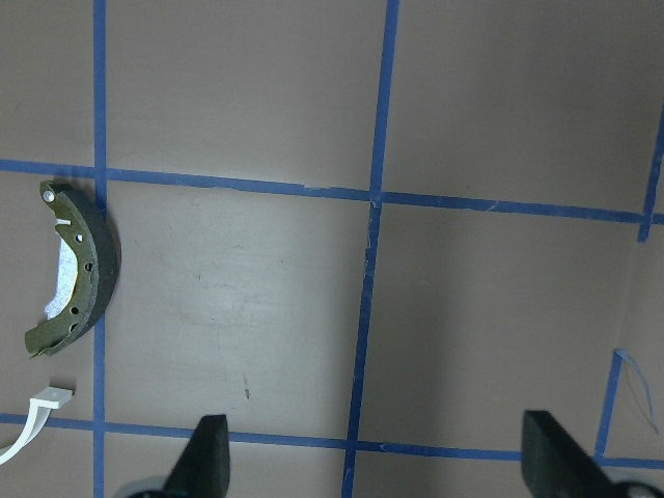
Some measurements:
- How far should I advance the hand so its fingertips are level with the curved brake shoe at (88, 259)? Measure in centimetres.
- 25.0 cm
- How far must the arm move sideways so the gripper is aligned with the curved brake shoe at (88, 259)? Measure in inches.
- left 8.8 in
